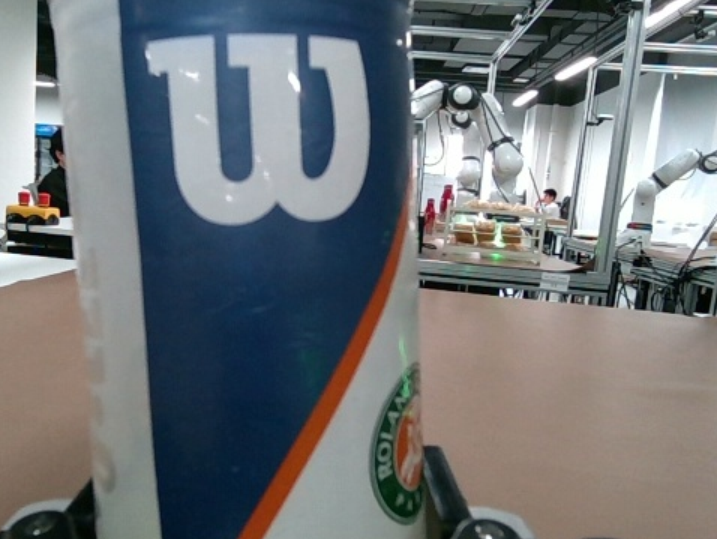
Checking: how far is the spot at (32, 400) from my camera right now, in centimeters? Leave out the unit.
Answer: 42.7
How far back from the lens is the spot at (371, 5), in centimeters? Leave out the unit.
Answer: 8.8
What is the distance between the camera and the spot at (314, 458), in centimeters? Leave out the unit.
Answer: 9.0
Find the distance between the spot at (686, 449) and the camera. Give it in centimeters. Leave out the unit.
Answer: 46.7
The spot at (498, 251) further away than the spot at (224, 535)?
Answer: yes
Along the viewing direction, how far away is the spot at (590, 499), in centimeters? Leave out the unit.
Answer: 37.2
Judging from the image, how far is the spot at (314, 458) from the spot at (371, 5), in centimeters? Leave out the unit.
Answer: 7.0
